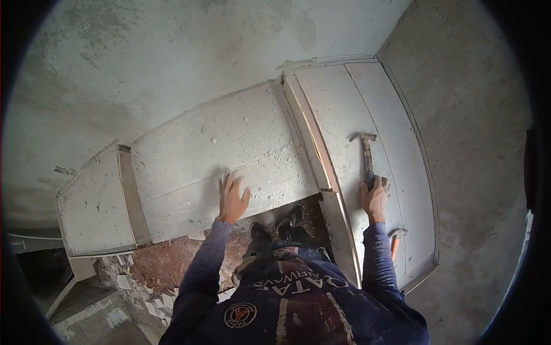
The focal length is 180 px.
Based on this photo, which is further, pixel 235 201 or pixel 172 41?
pixel 235 201

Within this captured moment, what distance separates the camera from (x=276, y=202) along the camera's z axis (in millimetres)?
659

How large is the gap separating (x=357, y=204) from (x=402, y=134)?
365 mm

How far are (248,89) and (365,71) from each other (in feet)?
1.716

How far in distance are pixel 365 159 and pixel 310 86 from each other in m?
0.331

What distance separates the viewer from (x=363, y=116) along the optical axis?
582 millimetres

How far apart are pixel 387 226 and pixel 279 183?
46.4 centimetres

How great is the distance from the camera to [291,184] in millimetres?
664

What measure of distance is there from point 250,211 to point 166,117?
20.69 inches

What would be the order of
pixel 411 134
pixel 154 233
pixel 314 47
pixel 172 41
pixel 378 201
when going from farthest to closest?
pixel 154 233 > pixel 411 134 > pixel 314 47 > pixel 378 201 > pixel 172 41

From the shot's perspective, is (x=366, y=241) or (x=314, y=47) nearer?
(x=366, y=241)

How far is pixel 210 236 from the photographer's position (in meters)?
0.449

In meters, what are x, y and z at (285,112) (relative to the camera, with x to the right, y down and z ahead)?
(0.067, -0.234, 0.696)

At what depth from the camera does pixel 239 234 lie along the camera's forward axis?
138.6cm

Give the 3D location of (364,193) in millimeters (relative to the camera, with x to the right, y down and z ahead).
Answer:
(304, 77, 498)

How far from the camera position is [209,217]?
26.09 inches

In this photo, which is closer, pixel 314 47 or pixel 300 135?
pixel 314 47

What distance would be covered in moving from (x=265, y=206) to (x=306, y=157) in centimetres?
24.4

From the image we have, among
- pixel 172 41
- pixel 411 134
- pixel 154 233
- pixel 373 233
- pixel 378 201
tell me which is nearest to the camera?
pixel 172 41

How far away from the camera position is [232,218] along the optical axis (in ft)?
1.609

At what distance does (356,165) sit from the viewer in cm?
56.0

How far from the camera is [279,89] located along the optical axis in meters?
0.701

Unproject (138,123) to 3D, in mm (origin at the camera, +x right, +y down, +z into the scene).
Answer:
(-545, -188, 567)
